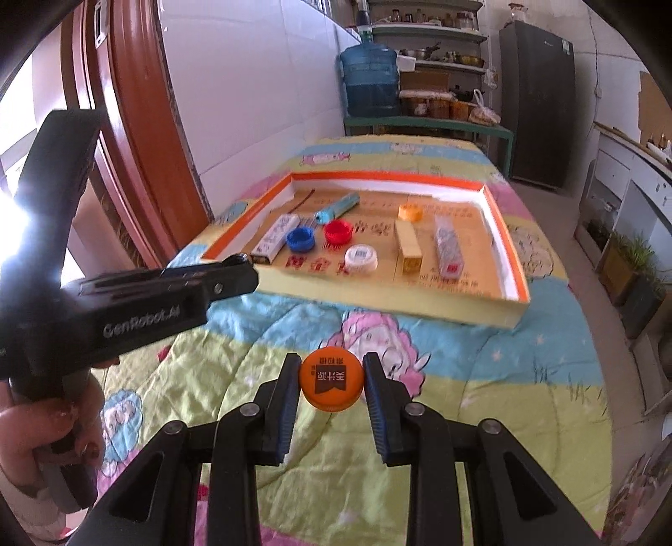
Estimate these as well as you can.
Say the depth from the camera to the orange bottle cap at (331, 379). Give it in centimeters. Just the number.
10.5
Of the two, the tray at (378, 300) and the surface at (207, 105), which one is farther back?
surface at (207, 105)
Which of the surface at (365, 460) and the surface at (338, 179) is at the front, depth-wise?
surface at (365, 460)
